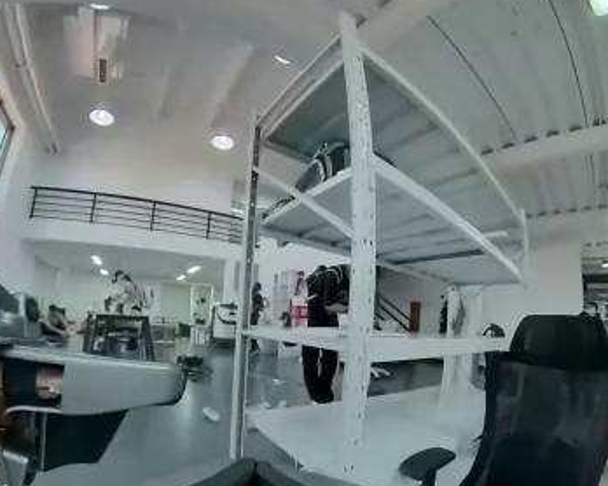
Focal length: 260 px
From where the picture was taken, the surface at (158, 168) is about 6.248 metres away.
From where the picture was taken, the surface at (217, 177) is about 6.992 metres away.
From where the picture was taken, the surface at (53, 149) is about 5.006 metres away.
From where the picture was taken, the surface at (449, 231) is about 1.049 metres away.
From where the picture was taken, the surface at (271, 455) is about 1.137 metres away.
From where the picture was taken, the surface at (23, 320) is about 0.104 metres away.
